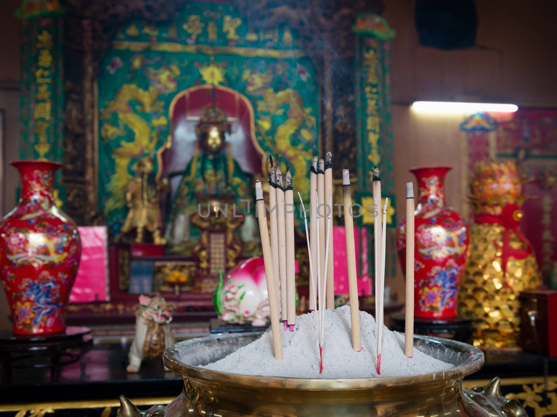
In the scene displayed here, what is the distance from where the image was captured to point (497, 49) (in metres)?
5.79

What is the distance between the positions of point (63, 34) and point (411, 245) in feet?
15.9

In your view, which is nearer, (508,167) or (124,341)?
(508,167)

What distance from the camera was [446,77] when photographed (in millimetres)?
5658

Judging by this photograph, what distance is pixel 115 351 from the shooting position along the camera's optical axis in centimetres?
218

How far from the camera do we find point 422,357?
0.77 meters

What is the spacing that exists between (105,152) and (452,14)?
3.81 m

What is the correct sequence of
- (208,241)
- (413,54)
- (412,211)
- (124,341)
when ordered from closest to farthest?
1. (412,211)
2. (124,341)
3. (208,241)
4. (413,54)

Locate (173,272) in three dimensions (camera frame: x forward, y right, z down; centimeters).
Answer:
(484, -93, 57)

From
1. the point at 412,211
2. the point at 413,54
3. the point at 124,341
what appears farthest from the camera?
the point at 413,54

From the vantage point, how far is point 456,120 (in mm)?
5672

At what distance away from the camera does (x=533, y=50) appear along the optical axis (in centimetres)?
587

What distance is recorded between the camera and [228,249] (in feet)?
15.9

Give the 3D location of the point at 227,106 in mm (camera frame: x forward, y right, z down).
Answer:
(5489, -517, -1028)

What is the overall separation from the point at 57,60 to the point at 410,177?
348 centimetres

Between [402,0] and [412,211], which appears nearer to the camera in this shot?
[412,211]

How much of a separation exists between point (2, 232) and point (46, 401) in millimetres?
618

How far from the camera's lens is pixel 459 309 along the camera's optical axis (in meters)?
2.08

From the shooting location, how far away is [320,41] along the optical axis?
536 centimetres

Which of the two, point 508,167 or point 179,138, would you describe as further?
point 179,138

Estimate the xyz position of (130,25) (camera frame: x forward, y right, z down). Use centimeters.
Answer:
(540, -146, -181)

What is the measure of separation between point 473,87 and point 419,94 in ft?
2.03

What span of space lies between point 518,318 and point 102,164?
4.22 metres
